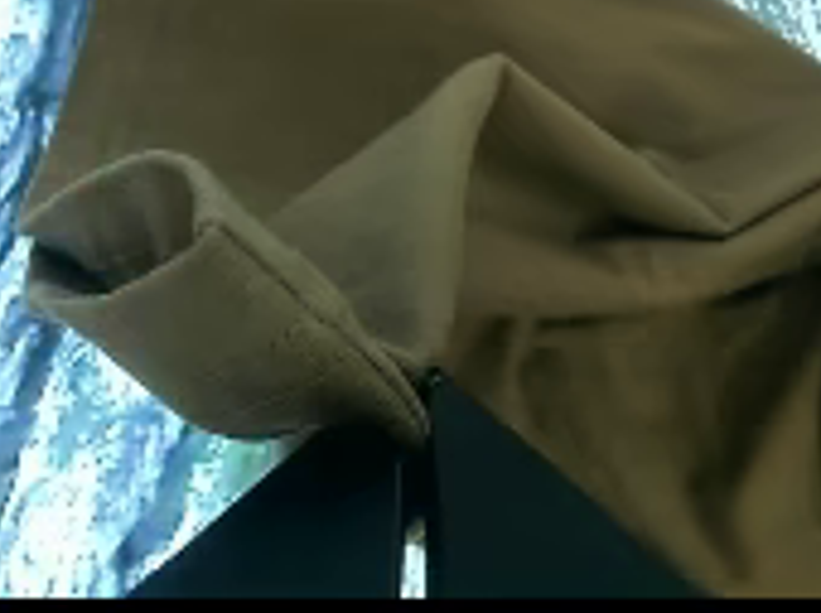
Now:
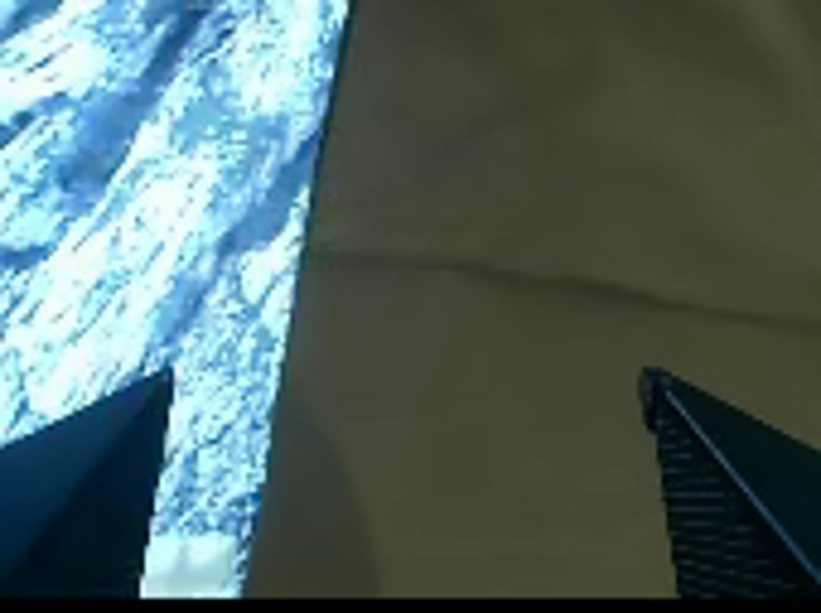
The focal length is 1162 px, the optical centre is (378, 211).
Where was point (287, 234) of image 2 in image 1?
[187, 524]
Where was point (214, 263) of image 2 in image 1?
[116, 582]
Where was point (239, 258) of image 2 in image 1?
[141, 567]
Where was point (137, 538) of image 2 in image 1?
on the gripper
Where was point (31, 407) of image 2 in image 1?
out of view
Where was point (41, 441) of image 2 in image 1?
on the gripper
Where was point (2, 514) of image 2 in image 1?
on the gripper
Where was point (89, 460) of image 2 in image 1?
on the gripper
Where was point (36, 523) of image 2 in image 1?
on the gripper
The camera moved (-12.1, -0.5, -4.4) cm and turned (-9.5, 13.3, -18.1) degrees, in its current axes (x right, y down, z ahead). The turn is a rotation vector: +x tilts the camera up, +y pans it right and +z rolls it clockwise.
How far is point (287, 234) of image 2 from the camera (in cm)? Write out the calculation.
Same point in image 1: (187, 524)
Lens distortion: small
Corrected for the turn = (187, 524) rotated by (9.5, -13.3, 18.1) degrees = (-158, 221)
Parallax in x = -158 − 287 = -445 px
Pixels from centre = -158 − 378 = -536 px
Depth = (focal length × move right − pixels from centre × move ahead) / parallax = (1162 × (-12.1) − (-536) × (-4.4)) / (-445) = (-14060.2 − 2358.4) / (-445) = -16418.6 / (-445) = 36.9 cm
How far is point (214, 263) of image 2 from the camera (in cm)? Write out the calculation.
Same point in image 1: (116, 582)
Lens distortion: small
Corrected for the turn = (116, 582) rotated by (9.5, -13.3, 18.1) degrees = (-252, 257)
Parallax in x = -252 − 214 = -466 px
Pixels from centre = -252 − 378 = -630 px
Depth = (focal length × move right − pixels from centre × move ahead) / parallax = (1162 × (-12.1) − (-630) × (-4.4)) / (-466) = (-14060.2 − 2772) / (-466) = -16832.2 / (-466) = 36.1 cm
